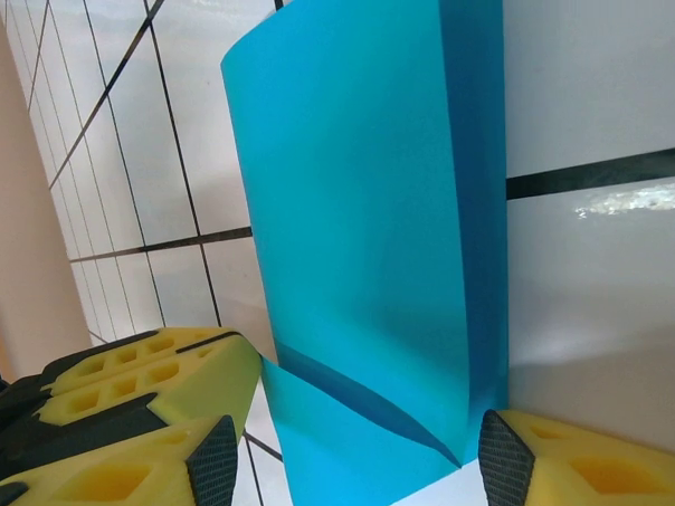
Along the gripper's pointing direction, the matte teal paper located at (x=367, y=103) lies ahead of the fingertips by 1.1 in.
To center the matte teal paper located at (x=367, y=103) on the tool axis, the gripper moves 0.1 in to the right and 2.5 in up.
